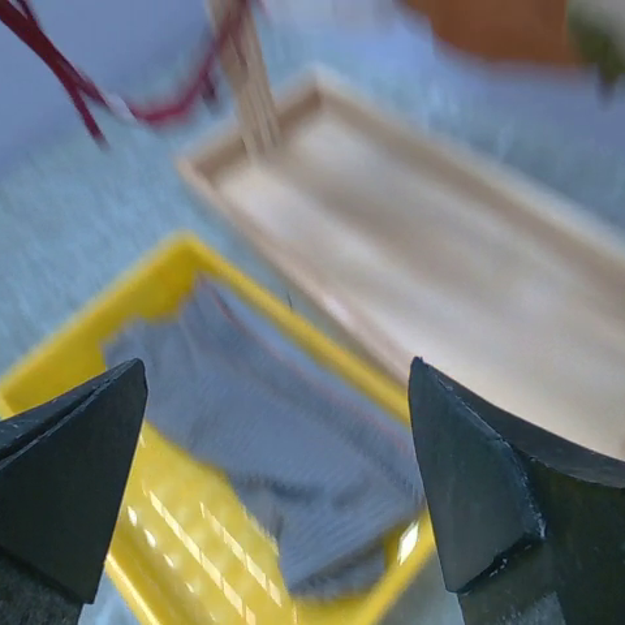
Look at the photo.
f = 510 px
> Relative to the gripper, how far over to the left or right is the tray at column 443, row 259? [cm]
About 15.2 cm to the right.
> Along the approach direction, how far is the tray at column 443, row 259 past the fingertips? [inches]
That'd be 11.1 in.
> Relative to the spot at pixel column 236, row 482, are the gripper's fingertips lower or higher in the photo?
The gripper's fingertips are higher in the photo.
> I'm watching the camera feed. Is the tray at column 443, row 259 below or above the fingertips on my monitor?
In the frame, the tray at column 443, row 259 is above the fingertips.
